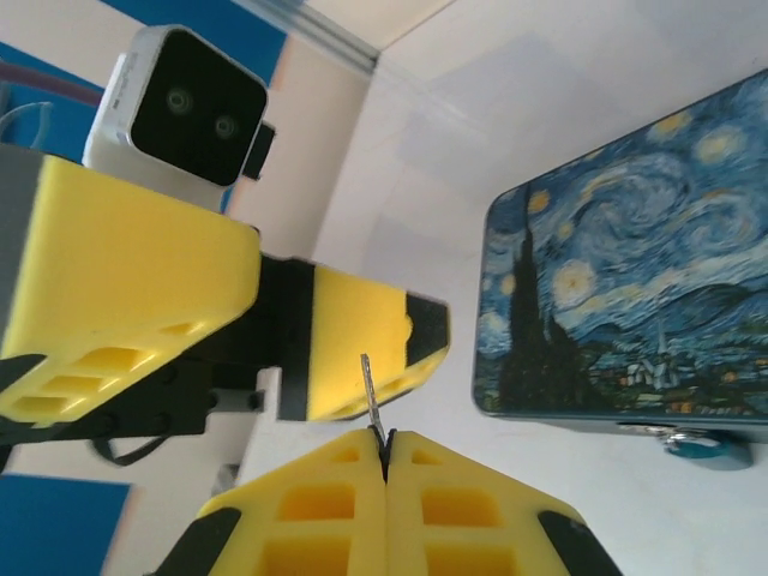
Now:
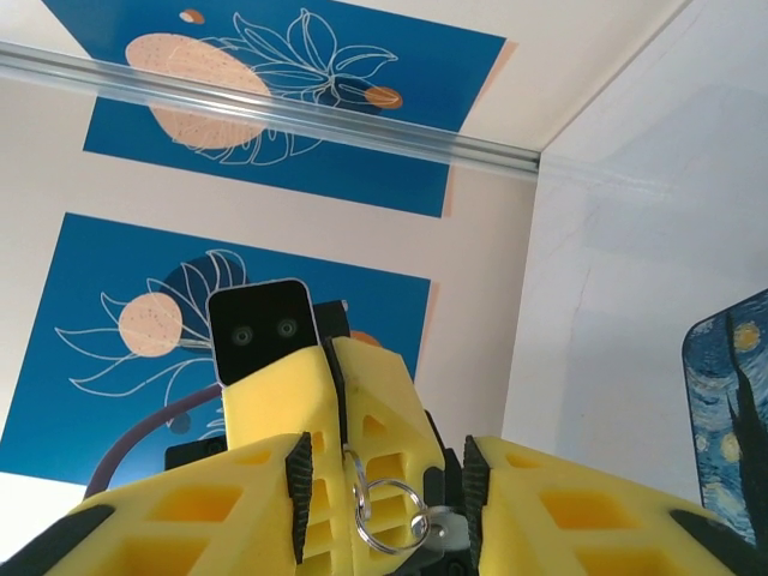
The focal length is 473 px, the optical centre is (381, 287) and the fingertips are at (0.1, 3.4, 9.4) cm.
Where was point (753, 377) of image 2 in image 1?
[536, 231]
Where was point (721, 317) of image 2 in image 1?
[523, 187]
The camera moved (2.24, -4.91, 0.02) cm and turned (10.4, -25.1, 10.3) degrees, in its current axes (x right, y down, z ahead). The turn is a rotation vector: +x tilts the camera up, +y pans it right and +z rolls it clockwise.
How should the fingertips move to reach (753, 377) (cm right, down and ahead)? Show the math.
Match in image 1: (536, 231)
Lens distortion: small
Without the rotation = (536, 231) rotated by (-10.4, 25.1, -10.3) degrees = (811, 258)
Disparity in y = 258 - 377 = -119 px
Pixels from centre = 258 - 287 = -29 px
Depth = (focal length · move down - pixels from centre · move ahead) / disparity = (473 · (-4.91) - (-29) · 0.02) / (-119) = (-2322.43 - (-0.58)) / (-119) = -2321.85 / (-119) = 19.5 cm
Right of the camera ≈ 15.5 cm
Down from the camera ≈ 3.7 cm
From the fingertips = (right, down, depth) - fingertips = (15.5, 3.7, 19.5) - (0.1, 3.4, 9.4) = (15.4, 0.3, 10.1) cm
Between the fingers? no
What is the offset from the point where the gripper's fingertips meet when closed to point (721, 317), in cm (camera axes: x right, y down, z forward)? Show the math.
Match in image 1: (523, 187)
Lens distortion: small
Without the rotation = (523, 187) rotated by (-10.4, 25.1, -10.3) degrees = (773, 210)
Disparity in y = 210 - 317 = -107 px
Pixels from centre = 210 - 287 = -77 px
Depth = (focal length · move down - pixels from centre · move ahead) / disparity = (473 · (-4.91) - (-77) · 0.02) / (-107) = (-2322.43 - (-1.54)) / (-107) = -2320.89 / (-107) = 21.7 cm
Right of the camera ≈ 15.8 cm
Down from the camera ≈ 1.4 cm
From the fingertips = (right, down, depth) - fingertips = (15.8, 1.4, 21.7) - (0.1, 3.4, 9.4) = (15.7, -2.0, 12.3) cm
Between the fingers? no
